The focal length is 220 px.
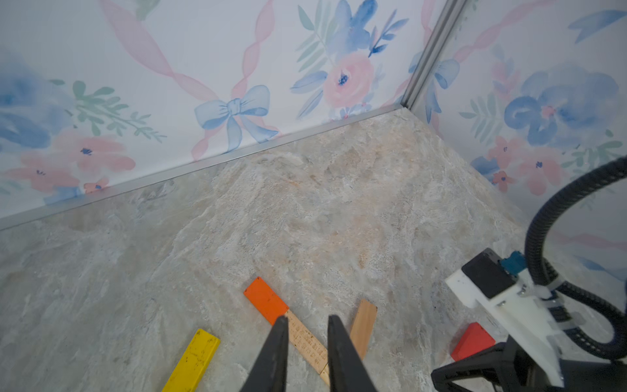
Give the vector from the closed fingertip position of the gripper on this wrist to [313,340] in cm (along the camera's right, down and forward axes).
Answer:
(0.5, 11.8, 18.5)

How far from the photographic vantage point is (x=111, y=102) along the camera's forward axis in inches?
12.48

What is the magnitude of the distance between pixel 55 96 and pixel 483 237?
0.699 m

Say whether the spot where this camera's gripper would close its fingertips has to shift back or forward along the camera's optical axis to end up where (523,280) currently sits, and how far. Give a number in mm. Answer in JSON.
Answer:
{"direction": "forward", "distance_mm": 86}

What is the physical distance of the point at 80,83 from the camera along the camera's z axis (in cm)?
28.7

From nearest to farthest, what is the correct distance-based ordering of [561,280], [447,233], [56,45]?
[561,280] < [56,45] < [447,233]

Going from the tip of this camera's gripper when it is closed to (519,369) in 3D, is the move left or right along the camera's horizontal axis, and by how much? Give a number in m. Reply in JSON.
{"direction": "right", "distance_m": 0.176}

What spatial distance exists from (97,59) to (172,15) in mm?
109

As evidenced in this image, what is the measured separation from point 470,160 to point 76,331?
810 mm

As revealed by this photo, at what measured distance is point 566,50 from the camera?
1.263 feet

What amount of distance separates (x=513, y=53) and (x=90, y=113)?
0.753m

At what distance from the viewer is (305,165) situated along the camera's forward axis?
0.458 m

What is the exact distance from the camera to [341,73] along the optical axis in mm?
484

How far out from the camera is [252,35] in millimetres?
350

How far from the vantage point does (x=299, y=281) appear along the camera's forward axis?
331 mm

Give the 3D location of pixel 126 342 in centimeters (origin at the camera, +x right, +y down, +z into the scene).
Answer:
(-22.3, 16.3, 26.8)

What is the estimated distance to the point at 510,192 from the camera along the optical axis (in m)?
0.521

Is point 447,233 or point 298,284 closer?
point 298,284

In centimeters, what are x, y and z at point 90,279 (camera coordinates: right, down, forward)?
(-29.9, 10.3, 30.0)

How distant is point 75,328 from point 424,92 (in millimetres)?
825

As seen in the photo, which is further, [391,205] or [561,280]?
[391,205]

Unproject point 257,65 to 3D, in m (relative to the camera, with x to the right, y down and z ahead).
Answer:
(-0.090, -0.220, 0.384)

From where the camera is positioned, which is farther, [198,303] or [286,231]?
[286,231]

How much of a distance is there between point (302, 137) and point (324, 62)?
0.147m

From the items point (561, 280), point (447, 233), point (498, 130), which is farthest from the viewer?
point (498, 130)

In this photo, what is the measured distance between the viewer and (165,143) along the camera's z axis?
0.398 m

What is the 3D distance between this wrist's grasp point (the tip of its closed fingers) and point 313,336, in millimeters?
220
